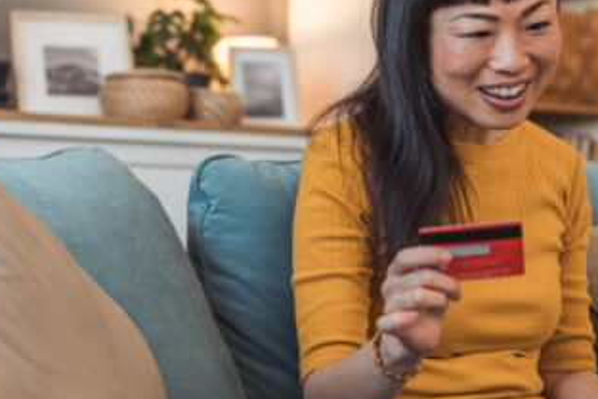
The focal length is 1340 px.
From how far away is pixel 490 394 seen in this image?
1.46 meters

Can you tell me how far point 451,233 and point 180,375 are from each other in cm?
34

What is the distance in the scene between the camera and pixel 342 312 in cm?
138

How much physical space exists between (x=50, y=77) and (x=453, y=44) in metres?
1.93

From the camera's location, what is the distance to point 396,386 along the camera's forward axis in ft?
4.19

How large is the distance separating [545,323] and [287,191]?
1.10 ft

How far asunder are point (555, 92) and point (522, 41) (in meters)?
2.43

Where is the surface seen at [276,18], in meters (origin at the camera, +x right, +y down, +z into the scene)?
(-0.07, -0.52, 3.83)

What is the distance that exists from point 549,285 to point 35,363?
2.51 ft

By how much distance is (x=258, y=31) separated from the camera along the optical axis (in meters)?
3.85

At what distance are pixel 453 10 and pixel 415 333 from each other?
458mm

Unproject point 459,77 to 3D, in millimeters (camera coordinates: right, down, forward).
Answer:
(176, -135, 1501)

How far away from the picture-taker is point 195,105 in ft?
10.6

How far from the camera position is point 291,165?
1697 mm

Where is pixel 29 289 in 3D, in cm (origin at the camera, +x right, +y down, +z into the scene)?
(-19, 6, 96)

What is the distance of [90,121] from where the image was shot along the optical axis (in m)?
2.94

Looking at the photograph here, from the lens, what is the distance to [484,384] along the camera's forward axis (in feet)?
4.75

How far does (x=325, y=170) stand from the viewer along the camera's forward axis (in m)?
1.46
